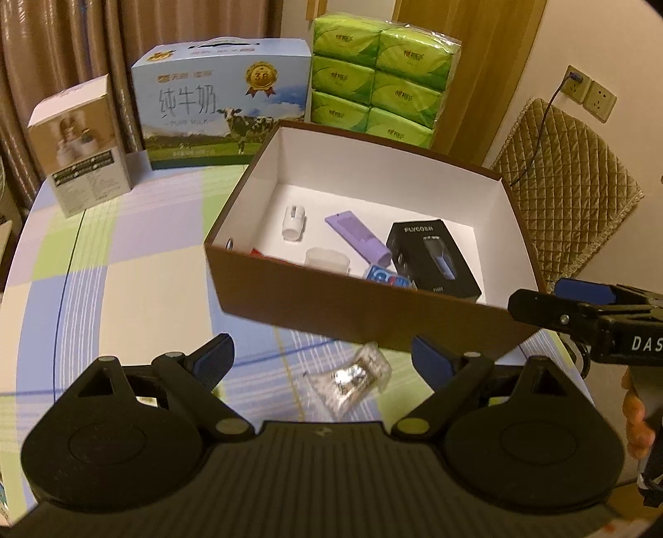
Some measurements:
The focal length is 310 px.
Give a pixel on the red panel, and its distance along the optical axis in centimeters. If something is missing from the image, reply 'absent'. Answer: absent
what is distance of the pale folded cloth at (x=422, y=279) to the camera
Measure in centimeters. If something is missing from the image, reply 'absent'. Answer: absent
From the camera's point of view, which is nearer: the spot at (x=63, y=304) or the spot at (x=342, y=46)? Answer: Pretty sure it's the spot at (x=63, y=304).
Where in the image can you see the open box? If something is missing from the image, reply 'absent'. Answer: (x=351, y=306)
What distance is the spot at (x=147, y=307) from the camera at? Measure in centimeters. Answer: Close to 32.5 centimeters.
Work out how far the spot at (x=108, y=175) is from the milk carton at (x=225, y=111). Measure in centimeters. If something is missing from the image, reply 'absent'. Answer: Estimated: 21.4 centimeters.
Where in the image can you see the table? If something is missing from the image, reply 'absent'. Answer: (x=124, y=289)
